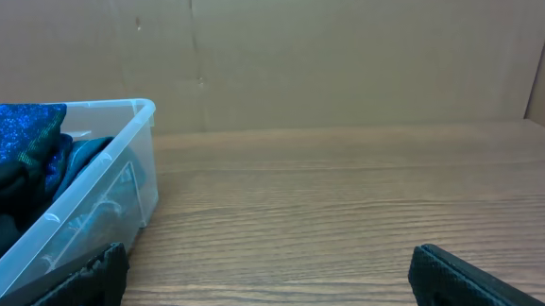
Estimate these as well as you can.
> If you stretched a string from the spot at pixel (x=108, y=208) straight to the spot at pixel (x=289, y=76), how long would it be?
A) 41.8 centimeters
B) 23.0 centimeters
A
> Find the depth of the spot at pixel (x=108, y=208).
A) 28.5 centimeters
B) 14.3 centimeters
A
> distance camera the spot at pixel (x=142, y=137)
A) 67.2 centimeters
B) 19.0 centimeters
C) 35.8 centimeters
C
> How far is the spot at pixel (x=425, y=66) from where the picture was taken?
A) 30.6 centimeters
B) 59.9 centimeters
B
